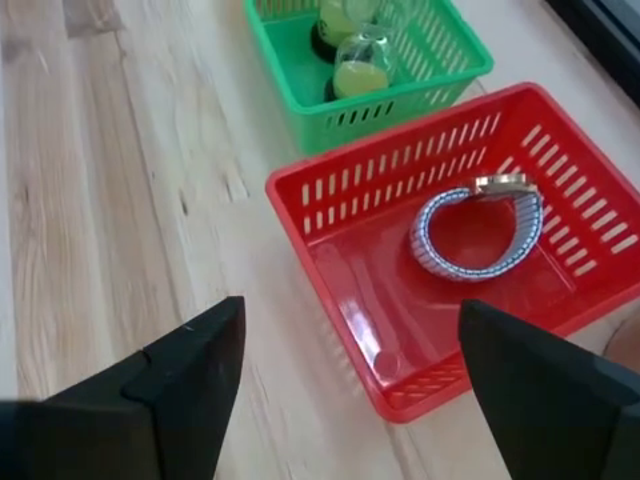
the surface at (x=392, y=155) depth: 21.5 centimeters
nearer of the surface at (x=136, y=303) and the surface at (x=251, y=91): the surface at (x=136, y=303)
range to the surface at (x=126, y=100): 27.7 centimeters
which farther the surface at (x=582, y=115) vs the surface at (x=606, y=376): the surface at (x=582, y=115)
